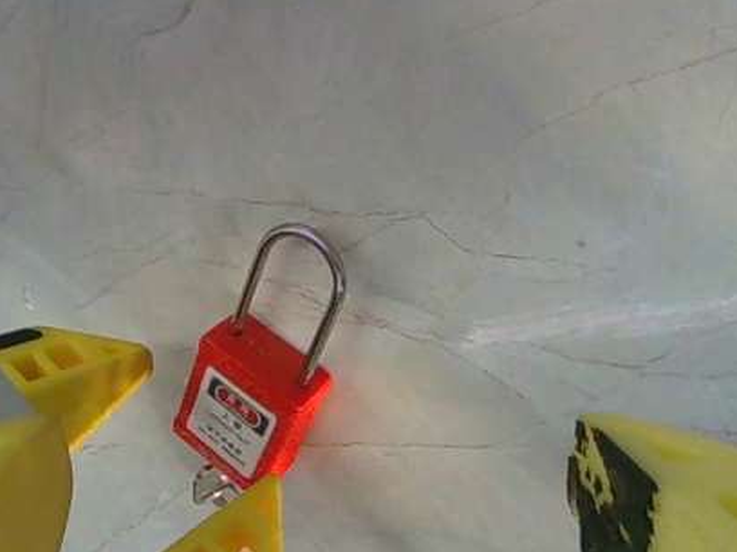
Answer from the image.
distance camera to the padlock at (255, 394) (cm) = 21.1
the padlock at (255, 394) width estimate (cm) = 4.0
